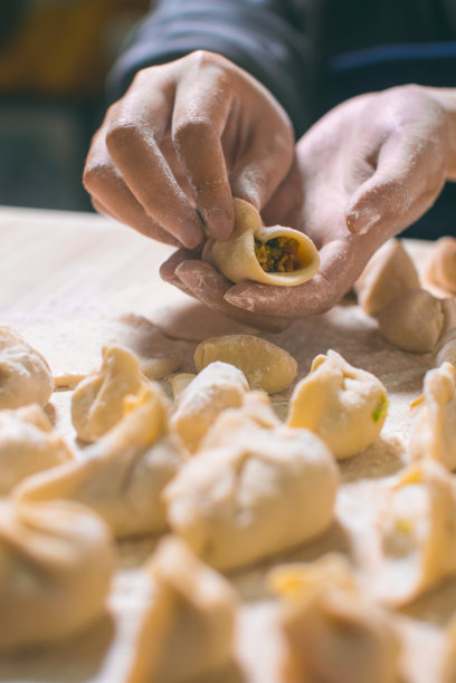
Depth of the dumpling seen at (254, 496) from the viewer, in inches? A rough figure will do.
13
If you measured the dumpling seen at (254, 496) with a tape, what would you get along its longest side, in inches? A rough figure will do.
2
